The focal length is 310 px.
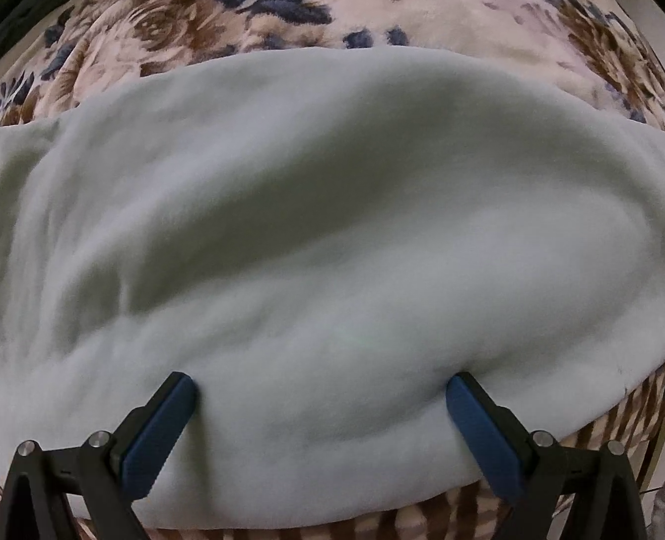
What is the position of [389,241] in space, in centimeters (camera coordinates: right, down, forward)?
(2.2, -1.1, 11.4)

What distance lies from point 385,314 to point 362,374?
2.3 cm

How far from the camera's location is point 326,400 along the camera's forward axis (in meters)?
0.102

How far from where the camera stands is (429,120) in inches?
4.45

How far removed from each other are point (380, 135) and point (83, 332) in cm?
16.0

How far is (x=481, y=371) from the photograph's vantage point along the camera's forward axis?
10.8 cm

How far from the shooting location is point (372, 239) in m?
0.114

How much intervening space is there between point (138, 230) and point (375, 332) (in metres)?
0.100

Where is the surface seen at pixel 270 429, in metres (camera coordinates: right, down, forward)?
(-0.023, 0.060, 0.103)

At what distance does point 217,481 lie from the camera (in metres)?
0.098

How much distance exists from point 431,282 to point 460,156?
0.056 metres

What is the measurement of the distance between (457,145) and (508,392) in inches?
4.23

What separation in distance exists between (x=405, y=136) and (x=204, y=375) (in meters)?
0.124

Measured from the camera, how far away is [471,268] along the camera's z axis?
0.108 m

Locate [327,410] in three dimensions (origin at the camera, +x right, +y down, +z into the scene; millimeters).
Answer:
(-1, 51, 102)

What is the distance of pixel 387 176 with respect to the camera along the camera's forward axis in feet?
0.377

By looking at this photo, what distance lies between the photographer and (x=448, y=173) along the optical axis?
11.5 centimetres

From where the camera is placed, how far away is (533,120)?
111 mm
